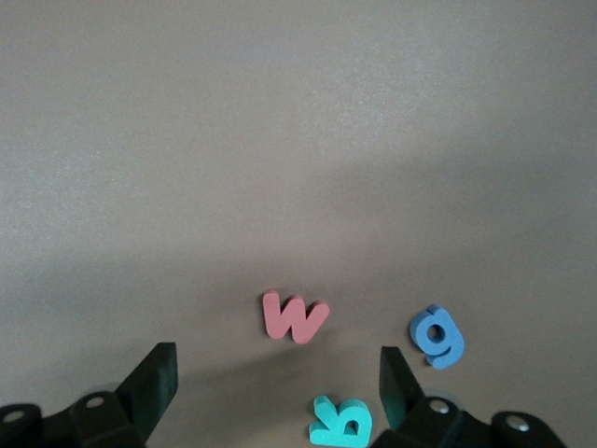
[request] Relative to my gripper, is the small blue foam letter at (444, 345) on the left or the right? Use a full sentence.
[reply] To reach the small blue foam letter at (444, 345), the hand has to go right.
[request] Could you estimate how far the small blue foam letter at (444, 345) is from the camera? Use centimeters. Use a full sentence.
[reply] The distance from the camera to the small blue foam letter at (444, 345) comes out to 20.3 cm.
